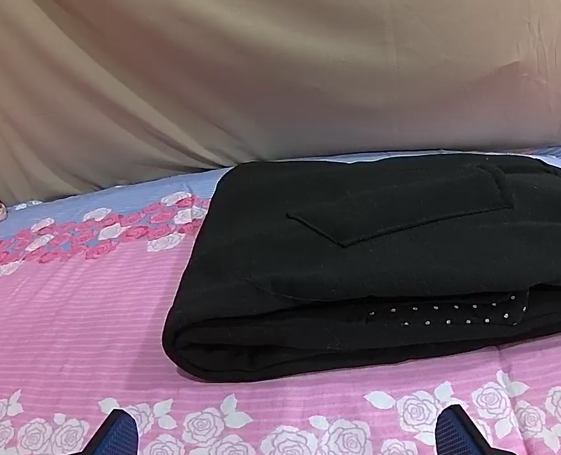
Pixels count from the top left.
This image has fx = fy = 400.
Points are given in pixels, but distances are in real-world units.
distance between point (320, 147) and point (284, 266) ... 293 millimetres.
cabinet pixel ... No cabinet visible.
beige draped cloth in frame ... Y.
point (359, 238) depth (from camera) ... 244 millimetres.
